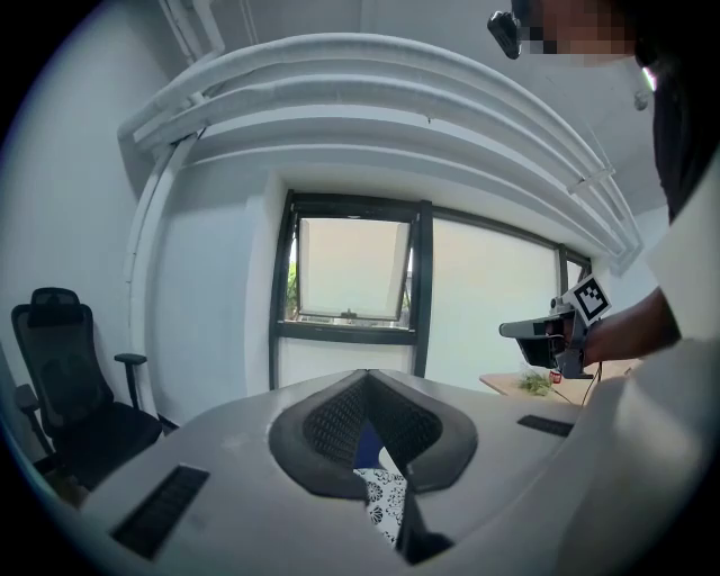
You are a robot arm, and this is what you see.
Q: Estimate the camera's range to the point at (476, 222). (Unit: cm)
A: 106.5 cm.
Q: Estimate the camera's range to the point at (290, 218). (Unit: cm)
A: 99.0 cm.
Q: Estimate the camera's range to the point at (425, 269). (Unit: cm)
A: 98.1 cm.
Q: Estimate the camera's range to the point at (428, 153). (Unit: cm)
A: 75.5 cm.
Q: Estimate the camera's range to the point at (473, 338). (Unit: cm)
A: 105.6 cm.
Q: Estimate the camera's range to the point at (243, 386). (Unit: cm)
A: 64.3 cm.
